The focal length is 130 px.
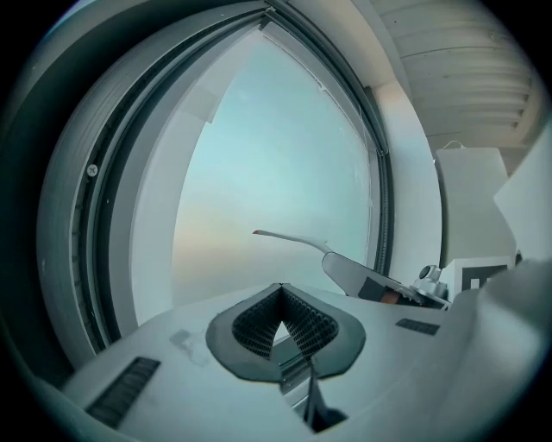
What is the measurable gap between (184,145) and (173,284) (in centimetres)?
16.0

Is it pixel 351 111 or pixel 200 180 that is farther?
pixel 351 111

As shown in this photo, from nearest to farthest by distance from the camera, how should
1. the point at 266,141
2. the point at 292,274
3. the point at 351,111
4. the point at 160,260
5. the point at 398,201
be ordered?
the point at 160,260
the point at 266,141
the point at 292,274
the point at 351,111
the point at 398,201

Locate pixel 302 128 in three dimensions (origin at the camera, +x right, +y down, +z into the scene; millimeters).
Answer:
(53, -205, 252)

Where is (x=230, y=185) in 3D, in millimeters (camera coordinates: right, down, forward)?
(-62, -46, 161)

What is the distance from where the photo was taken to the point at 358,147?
0.504 meters

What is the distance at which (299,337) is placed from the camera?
0.078m

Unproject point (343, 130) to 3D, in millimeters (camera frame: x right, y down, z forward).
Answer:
(245, -339, 405)

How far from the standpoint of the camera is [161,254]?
0.361 feet

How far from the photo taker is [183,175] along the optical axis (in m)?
0.123

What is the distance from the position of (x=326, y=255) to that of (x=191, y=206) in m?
0.166

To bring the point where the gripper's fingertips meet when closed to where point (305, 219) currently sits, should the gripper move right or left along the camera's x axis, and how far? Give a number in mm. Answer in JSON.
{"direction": "right", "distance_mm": 46}

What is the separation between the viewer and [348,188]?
1.311 ft

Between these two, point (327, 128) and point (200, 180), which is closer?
point (200, 180)

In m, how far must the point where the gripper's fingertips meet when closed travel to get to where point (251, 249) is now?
0.087

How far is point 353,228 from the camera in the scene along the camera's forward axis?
42.7cm

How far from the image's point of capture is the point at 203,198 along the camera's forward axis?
14.0 centimetres

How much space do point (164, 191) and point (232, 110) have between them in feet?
0.491

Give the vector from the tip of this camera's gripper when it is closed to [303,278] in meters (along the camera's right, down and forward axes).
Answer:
(0.043, 0.066, 0.145)

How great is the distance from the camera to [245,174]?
0.572ft

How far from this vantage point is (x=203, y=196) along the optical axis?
5.53 inches

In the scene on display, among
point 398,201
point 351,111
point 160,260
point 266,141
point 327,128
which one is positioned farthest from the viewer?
point 398,201

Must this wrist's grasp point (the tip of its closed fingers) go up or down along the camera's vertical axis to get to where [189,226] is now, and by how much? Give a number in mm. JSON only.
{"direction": "up", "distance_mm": 47}

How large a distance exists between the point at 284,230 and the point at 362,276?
14.1cm

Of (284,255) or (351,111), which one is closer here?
(284,255)

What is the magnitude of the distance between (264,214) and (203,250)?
9.8cm

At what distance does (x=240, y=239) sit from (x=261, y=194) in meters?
0.073
